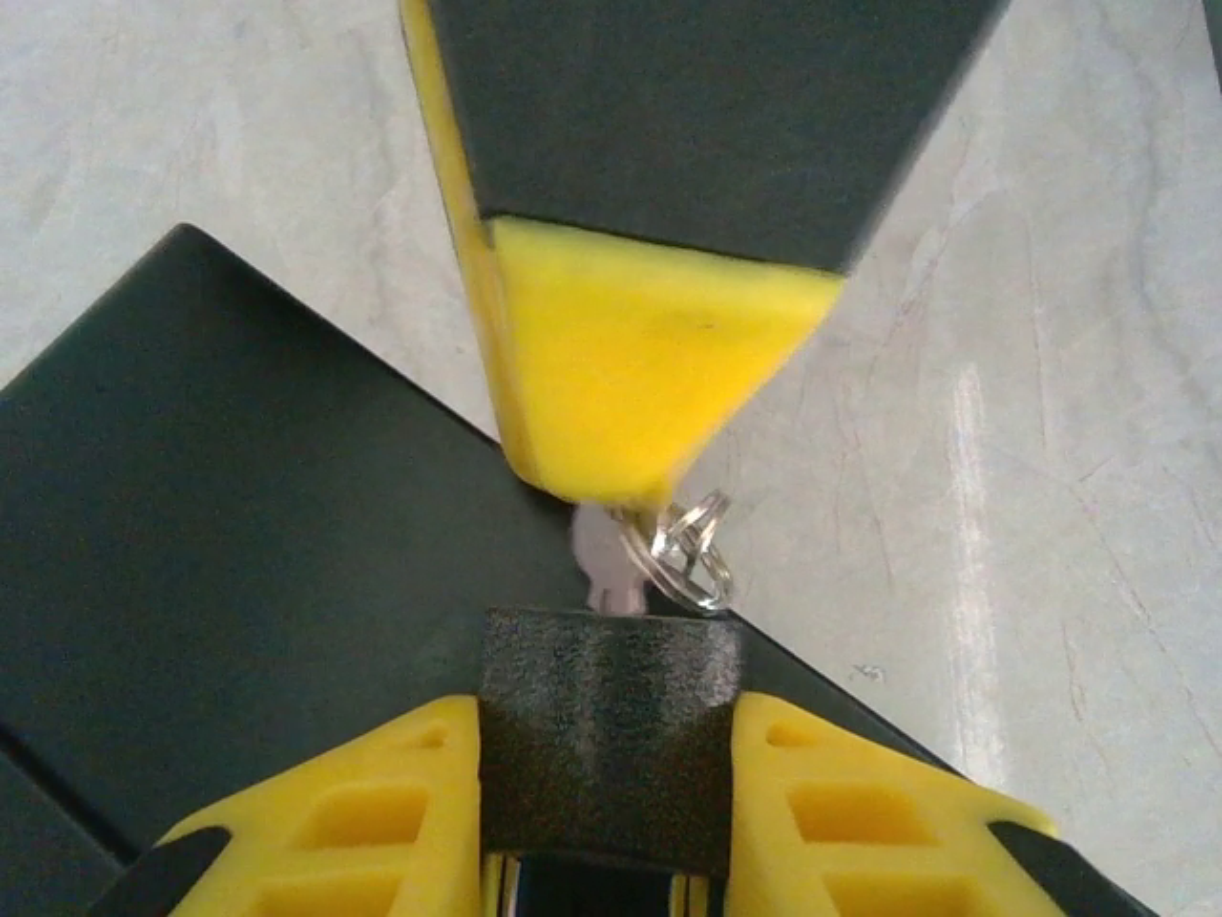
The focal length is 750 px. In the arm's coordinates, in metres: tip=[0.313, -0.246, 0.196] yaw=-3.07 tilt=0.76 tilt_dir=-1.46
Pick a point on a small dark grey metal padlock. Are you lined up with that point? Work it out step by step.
Small dark grey metal padlock: at (608, 688)
Spot straight below the gripper: (606, 744)
Offset right in the image ≈ 0.000 m
Offset up in the image ≈ 0.006 m
Image right, in the arm's axes = (cos(yaw), sin(yaw)) = (cos(-3.07), sin(-3.07)) = (-0.997, -0.072)
Image up, in the arm's axes = (-sin(yaw), cos(yaw)) = (0.072, -0.997)
Move = offset right × image right + offset up × image up = 0.000 × (-0.997, -0.072) + 0.006 × (0.072, -0.997) = (0.000, -0.006) m
Target = tip + move = (0.313, -0.246) + (0.000, -0.006) = (0.313, -0.252) m
Distance to move = √(0.000² + (-0.006)²) = 0.006 m
Lined up (within 0.02 m)? 0.006 < 0.02, so yes
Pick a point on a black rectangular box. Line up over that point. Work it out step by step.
Black rectangular box: at (230, 574)
Spot straight below the gripper: (606, 744)
Offset right in the image ≈ -0.052 m
Offset up in the image ≈ 0.022 m
Image right, in the arm's axes = (cos(yaw), sin(yaw)) = (cos(-3.07), sin(-3.07)) = (-0.997, -0.072)
Image up, in the arm's axes = (-sin(yaw), cos(yaw)) = (0.072, -0.997)
Move = offset right × image right + offset up × image up = -0.052 × (-0.997, -0.072) + 0.022 × (0.072, -0.997) = (0.053, -0.018) m
Target = tip + move = (0.313, -0.246) + (0.053, -0.018) = (0.366, -0.264) m
Distance to move = √(0.053² + (-0.018)²) = 0.056 m
Already lined up (within 0.02 m)? 0.056 ≥ 0.02, so no
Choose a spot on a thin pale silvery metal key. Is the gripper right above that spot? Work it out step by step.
Thin pale silvery metal key: at (608, 558)
Spot straight below the gripper: (606, 744)
Offset right in the image ≈ 0.001 m
Offset up in the image ≈ 0.023 m
Image right, in the arm's axes = (cos(yaw), sin(yaw)) = (cos(-3.07), sin(-3.07)) = (-0.997, -0.072)
Image up, in the arm's axes = (-sin(yaw), cos(yaw)) = (0.072, -0.997)
Move = offset right × image right + offset up × image up = 0.001 × (-0.997, -0.072) + 0.023 × (0.072, -0.997) = (0.001, -0.023) m
Target = tip + move = (0.313, -0.246) + (0.001, -0.023) = (0.314, -0.269) m
Distance to move = √(0.001² + (-0.023)²) = 0.023 m
Lined up (within 0.02 m)? 0.023 ≥ 0.02, so no
